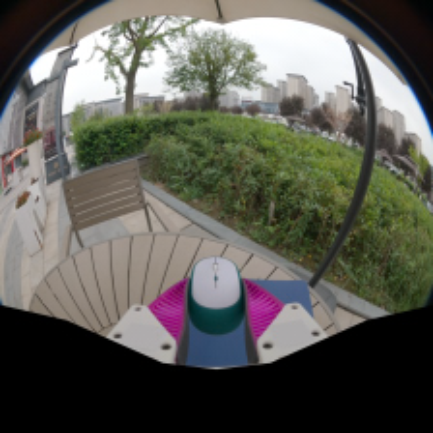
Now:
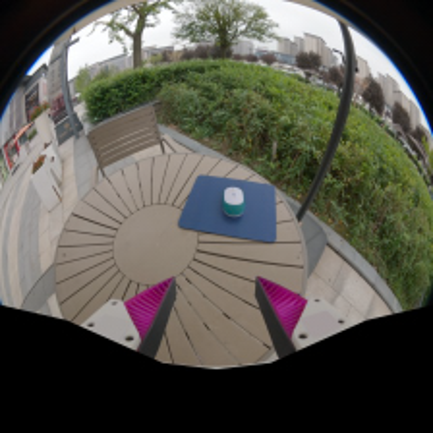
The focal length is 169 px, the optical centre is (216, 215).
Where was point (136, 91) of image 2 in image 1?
[124, 141]
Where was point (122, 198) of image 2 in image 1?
[90, 296]
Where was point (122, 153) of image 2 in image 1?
[100, 216]
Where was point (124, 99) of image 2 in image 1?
[112, 148]
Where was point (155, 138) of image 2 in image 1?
[138, 201]
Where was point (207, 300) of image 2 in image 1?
out of view
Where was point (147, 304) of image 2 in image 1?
on the gripper
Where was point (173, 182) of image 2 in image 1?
[159, 283]
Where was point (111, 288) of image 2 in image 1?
out of view
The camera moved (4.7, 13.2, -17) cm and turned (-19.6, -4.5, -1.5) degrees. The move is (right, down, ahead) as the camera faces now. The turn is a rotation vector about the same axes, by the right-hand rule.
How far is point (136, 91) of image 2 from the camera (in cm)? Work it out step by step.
Match in image 1: (124, 141)
Lens distortion: too large to triangulate
Depth ≈ 223.4 cm
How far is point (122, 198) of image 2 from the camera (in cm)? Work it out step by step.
Match in image 1: (90, 296)
Lens distortion: too large to triangulate
Depth ≈ 49.9 cm
